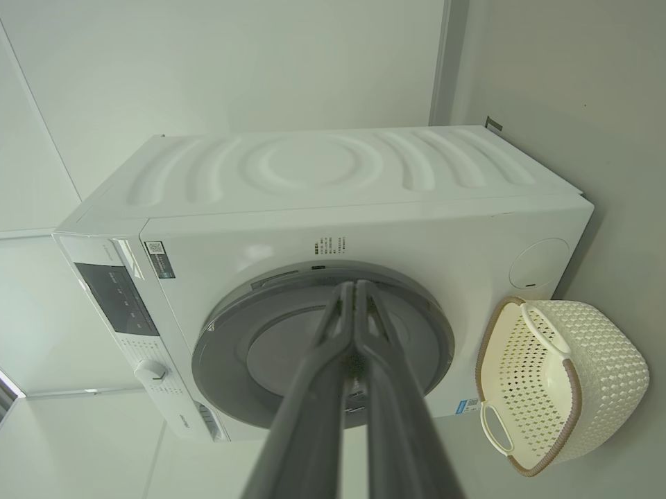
From where the camera is, is the point at (397, 40) the more distant one compared to the point at (504, 409)? True or false? Answer: True.
Find the depth of the point at (237, 265). Answer: 51.5 cm.
Distance from the point at (504, 409) to the point at (397, 40)? Answer: 94.7 cm.
depth from camera for the point at (533, 372) Answer: 68.6 cm.
Depth estimate for the point at (84, 179), please. Answer: 109.4 cm.
Can you tell how far the point at (555, 28) is from the camera? Answer: 59.4 cm.
How far from the camera would you say the point at (410, 269) is? Answer: 54.9 cm.
